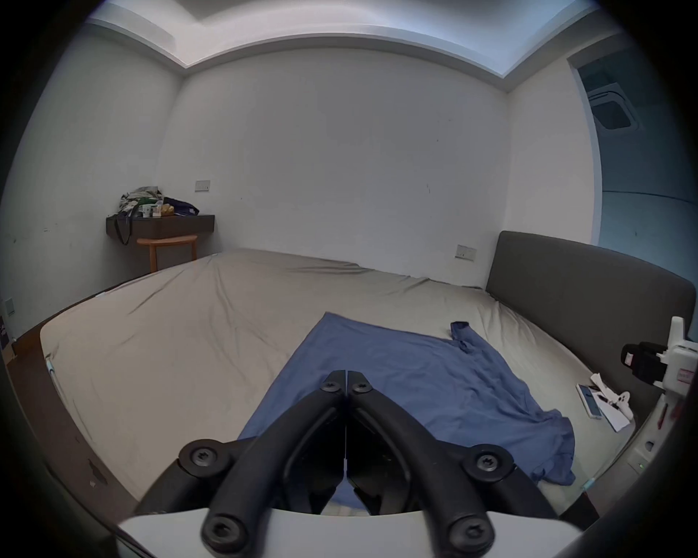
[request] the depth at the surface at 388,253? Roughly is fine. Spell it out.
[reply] five feet
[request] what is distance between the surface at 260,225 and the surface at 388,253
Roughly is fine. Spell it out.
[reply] three feet
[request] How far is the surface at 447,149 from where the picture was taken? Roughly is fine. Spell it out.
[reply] four feet
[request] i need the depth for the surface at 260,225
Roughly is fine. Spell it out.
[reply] five feet
